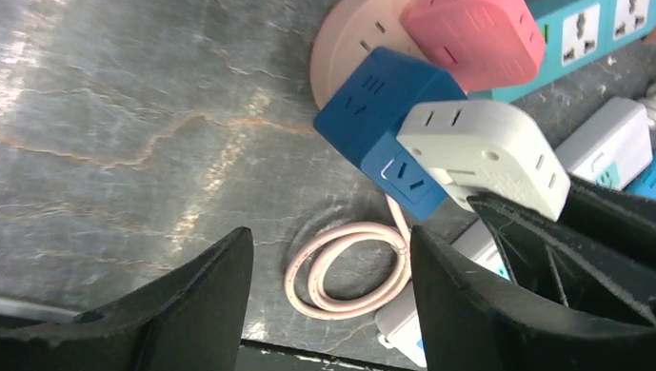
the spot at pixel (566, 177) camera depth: 16 centimeters
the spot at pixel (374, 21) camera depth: 22 centimeters
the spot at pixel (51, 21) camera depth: 19 centimeters
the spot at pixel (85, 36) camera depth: 20 centimeters
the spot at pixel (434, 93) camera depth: 18 centimeters
